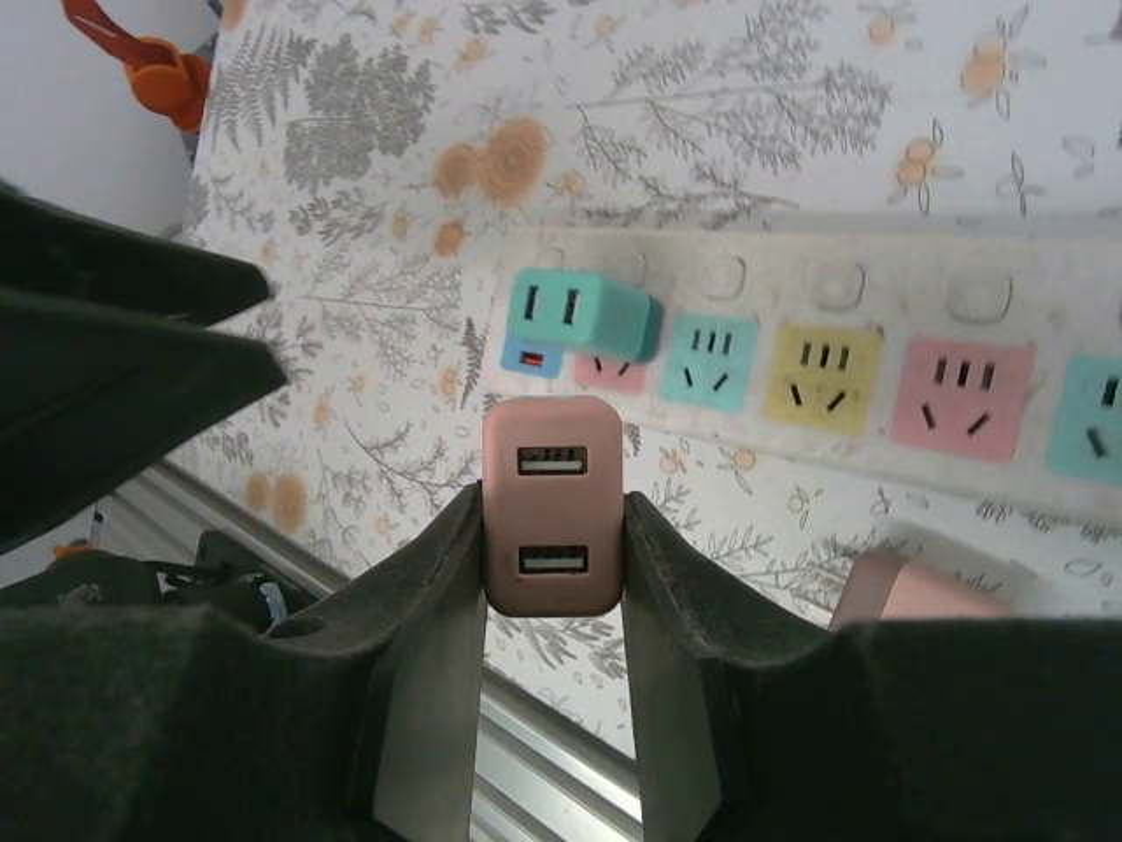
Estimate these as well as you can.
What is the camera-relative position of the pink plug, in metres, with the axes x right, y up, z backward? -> (-0.002, -0.007, -0.126)
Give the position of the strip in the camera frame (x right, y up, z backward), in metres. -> (0.093, 0.045, -0.229)
